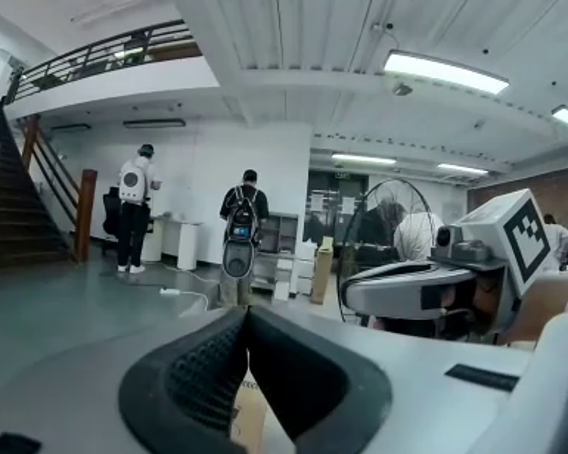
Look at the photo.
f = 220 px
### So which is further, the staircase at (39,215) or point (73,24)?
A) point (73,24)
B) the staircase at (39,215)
A)

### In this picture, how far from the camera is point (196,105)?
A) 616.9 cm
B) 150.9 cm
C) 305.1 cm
C)

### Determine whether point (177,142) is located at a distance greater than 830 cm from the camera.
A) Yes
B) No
B)

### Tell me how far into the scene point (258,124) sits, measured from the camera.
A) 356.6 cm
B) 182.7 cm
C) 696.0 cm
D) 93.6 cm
A)

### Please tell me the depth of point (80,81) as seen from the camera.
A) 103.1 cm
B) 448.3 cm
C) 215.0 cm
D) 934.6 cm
C)

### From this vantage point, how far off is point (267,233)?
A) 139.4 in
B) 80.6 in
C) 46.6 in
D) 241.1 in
A)

